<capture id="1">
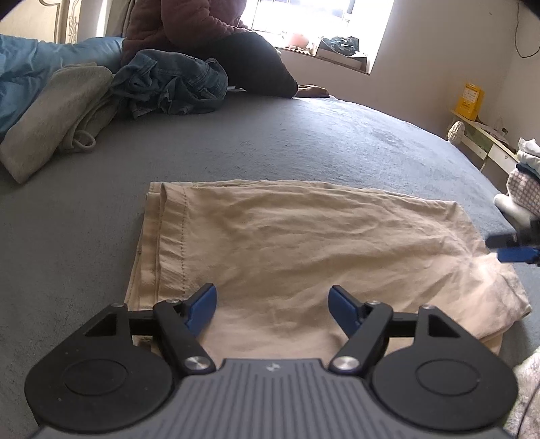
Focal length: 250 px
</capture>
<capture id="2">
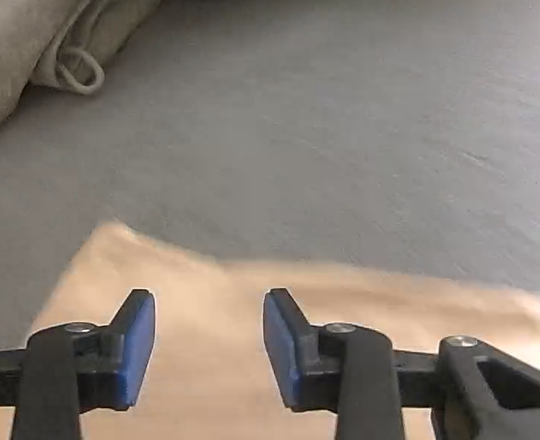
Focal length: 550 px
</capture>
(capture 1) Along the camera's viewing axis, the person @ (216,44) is 51.4 cm out.
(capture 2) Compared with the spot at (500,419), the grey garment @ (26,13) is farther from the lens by 28.5 cm.
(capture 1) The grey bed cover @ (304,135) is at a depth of 44.2 cm.
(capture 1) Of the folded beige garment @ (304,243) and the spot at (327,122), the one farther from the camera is the spot at (327,122).
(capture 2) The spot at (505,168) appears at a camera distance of 28.8 cm.
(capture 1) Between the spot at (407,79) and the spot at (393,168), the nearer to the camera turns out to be the spot at (393,168).
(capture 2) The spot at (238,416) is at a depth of 20.7 cm.
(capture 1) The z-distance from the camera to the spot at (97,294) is 15.1 cm.
